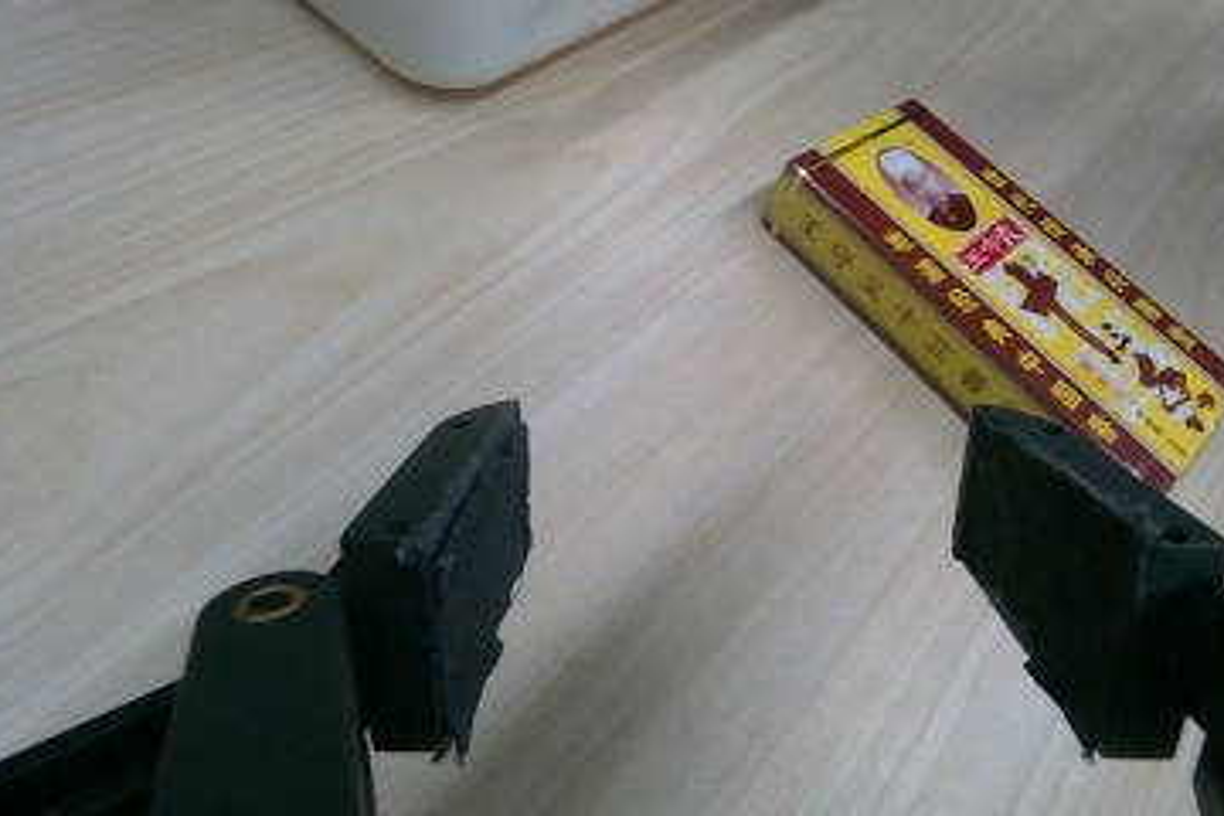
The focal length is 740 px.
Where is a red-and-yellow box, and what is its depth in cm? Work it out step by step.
Location: (1018, 321)
Opposite edges: (814, 151), (1185, 464)
Size in pixels = √((1185 − 814)² + (464 − 151)²) = 485 px
True size ≈ 11.8 cm
Distance = focal length × true size ÷ size in pixels = 740 × 11.8 ÷ 485 = 18.0 cm
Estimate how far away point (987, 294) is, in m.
0.183
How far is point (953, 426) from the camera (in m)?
0.190
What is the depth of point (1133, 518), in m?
0.070
